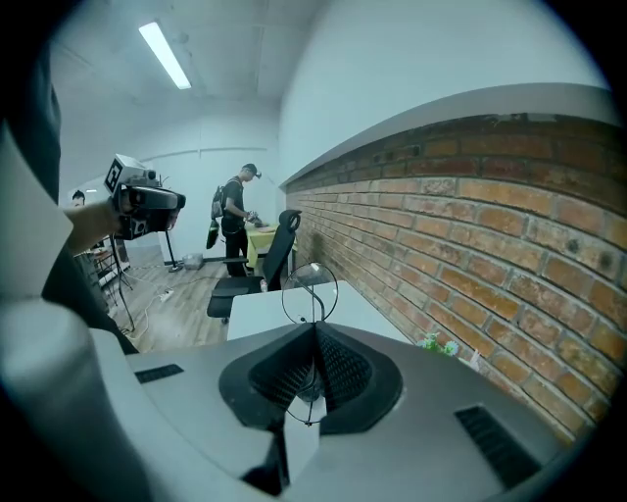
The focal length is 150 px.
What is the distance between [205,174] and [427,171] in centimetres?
303.4

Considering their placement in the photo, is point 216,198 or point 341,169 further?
point 216,198

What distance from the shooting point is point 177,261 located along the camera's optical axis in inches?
89.33

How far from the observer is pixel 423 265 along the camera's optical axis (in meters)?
0.403

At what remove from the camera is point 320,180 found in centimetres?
110.2

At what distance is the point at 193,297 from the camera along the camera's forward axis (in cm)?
156.8

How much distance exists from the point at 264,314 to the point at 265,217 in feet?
7.807

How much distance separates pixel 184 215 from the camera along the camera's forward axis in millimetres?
2127

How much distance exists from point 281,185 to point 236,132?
130.3 cm

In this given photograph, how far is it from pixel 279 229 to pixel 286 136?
1287 mm

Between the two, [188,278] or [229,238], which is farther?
[188,278]

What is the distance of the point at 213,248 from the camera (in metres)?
2.462

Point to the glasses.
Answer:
(312,293)

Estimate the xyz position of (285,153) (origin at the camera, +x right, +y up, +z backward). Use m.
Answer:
(-0.373, 1.241, -1.680)

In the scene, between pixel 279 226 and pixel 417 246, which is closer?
pixel 417 246

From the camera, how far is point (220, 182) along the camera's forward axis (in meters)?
2.213

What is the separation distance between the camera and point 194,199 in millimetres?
2124

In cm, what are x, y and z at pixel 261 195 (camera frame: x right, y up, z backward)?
(-97.5, 99.6, -251.6)
